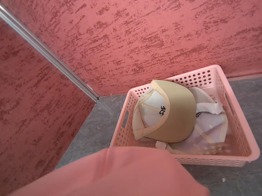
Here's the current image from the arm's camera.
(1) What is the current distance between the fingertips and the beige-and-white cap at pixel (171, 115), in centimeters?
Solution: 26.7 cm.
